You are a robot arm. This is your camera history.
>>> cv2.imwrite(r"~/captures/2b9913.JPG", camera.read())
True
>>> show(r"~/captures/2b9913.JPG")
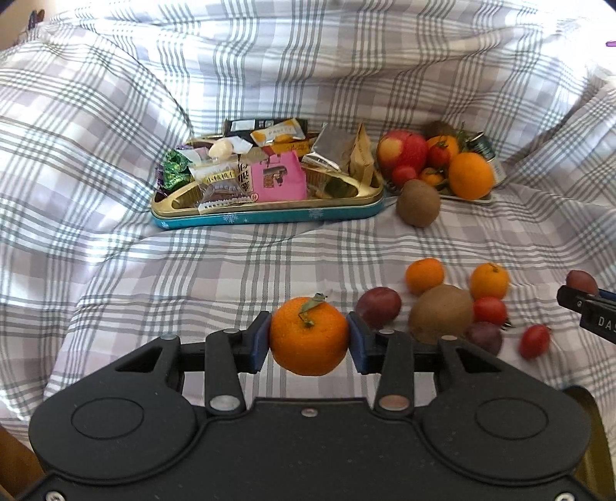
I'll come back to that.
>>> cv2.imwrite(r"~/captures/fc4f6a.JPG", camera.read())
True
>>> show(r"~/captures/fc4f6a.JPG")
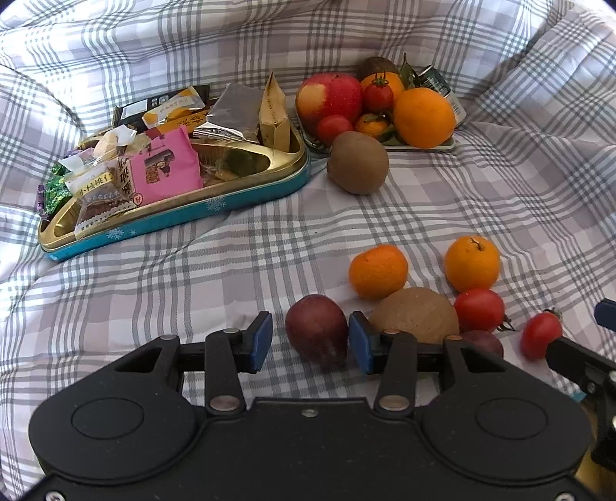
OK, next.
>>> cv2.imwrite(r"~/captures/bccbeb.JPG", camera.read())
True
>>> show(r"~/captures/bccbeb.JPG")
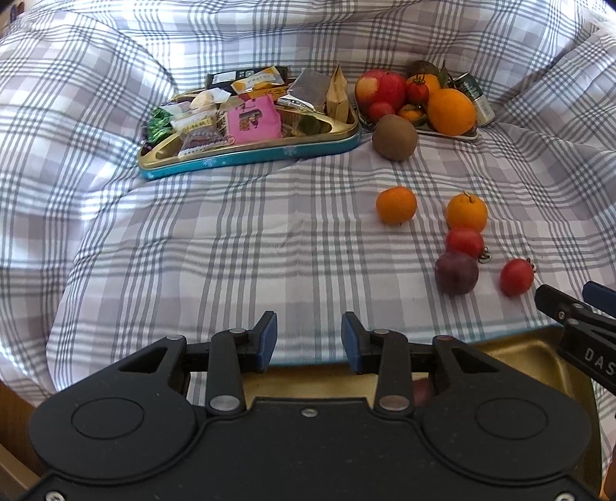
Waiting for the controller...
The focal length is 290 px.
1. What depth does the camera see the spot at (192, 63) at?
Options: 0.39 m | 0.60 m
0.39 m
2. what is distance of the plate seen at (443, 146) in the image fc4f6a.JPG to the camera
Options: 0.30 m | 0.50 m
0.30 m
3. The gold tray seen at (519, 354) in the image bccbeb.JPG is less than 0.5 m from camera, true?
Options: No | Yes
Yes
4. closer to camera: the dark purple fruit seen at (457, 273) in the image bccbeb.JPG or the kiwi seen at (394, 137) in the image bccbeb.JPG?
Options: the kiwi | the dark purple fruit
the dark purple fruit
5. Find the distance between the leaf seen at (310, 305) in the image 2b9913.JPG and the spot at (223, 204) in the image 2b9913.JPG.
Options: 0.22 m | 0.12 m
0.22 m
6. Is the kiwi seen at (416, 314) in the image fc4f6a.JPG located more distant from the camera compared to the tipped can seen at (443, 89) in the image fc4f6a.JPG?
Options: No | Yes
No
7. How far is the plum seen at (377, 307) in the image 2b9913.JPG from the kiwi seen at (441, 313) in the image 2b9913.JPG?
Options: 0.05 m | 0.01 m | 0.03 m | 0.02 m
0.05 m
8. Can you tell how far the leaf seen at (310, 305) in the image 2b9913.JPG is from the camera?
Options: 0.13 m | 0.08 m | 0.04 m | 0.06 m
0.13 m
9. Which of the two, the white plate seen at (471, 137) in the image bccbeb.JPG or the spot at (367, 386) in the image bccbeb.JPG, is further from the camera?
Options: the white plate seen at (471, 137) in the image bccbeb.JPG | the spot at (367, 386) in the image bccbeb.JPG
the white plate seen at (471, 137) in the image bccbeb.JPG
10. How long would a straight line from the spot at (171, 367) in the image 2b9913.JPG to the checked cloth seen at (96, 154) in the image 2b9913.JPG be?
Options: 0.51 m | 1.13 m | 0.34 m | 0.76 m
0.34 m
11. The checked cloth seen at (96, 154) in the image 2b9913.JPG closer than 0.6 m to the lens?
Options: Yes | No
Yes
